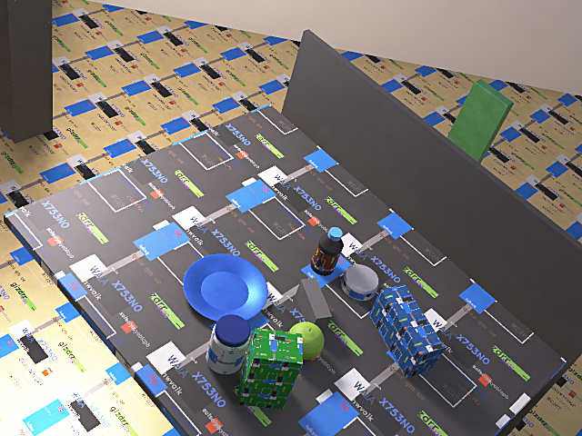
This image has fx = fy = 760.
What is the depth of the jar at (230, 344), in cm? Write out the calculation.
Actual span ≈ 7.4 cm
Opposite edges: (210, 339), (247, 349)
Span in the image = sqrt((247 - 210)^2 + (349 - 339)^2) = 38 px
Depth = focal length * actual span / span in the image = 760 * 7.4 / 38 = 148.0 cm
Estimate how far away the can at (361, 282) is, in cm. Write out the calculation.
Actual span ≈ 8.2 cm
Opposite edges: (343, 274), (376, 290)
Span in the image = sqrt((376 - 343)^2 + (290 - 274)^2) = 37 px
Depth = focal length * actual span / span in the image = 760 * 8.2 / 37 = 168.4 cm
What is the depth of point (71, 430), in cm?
224.2
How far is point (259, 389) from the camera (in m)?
1.437
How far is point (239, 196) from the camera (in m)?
1.866
